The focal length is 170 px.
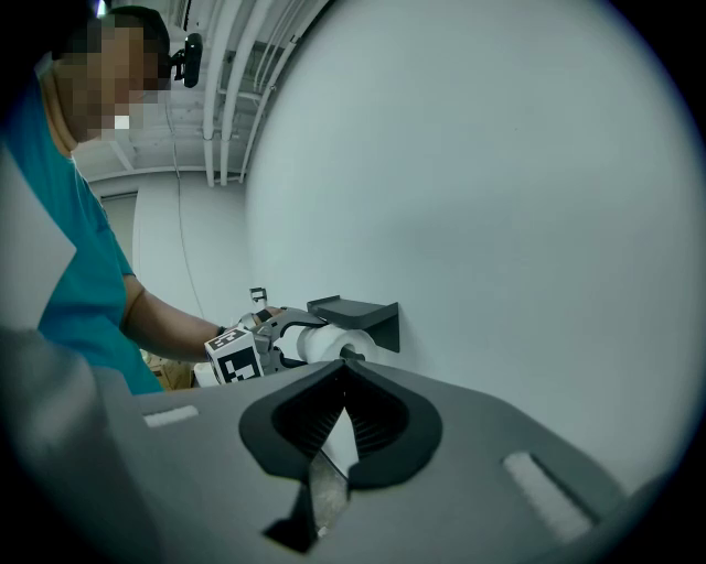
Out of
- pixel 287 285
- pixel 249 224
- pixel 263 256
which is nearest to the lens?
pixel 287 285

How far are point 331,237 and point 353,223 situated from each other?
87mm

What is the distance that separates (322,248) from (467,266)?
349 millimetres

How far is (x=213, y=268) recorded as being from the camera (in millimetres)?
1756

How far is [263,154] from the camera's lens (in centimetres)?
102.4

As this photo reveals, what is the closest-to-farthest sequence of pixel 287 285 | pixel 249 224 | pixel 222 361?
pixel 222 361 → pixel 287 285 → pixel 249 224

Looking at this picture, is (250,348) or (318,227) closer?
(250,348)

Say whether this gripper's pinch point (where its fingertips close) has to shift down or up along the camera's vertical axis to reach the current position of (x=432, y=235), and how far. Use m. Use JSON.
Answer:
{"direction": "up", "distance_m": 0.113}

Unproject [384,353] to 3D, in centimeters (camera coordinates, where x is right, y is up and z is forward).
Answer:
(6.2, -14.9, 31.3)

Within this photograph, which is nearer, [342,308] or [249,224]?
[342,308]

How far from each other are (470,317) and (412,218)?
16.3 centimetres

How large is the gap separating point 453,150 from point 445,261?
15.4cm

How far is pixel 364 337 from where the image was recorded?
0.281 m

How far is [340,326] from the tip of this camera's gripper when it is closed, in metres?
0.166

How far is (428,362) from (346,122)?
53.1 cm

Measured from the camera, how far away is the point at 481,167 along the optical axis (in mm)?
151

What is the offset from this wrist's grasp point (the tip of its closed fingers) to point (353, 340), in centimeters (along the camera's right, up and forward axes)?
(0.8, -5.1, 16.1)

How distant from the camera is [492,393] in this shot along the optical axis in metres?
0.159

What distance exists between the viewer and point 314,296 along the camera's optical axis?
20.17 inches

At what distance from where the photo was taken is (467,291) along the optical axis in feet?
0.618

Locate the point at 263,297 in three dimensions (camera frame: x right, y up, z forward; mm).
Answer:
(-681, -149, 1173)

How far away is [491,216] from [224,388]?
26.7 cm

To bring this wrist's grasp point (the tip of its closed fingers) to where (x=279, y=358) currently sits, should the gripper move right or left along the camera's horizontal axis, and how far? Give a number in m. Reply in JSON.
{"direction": "left", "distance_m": 0.117}

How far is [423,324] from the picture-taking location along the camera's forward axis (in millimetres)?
243

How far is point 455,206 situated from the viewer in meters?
0.187

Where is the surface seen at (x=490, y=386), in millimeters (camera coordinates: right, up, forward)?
(185, -145, 163)

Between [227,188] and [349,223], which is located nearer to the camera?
[349,223]
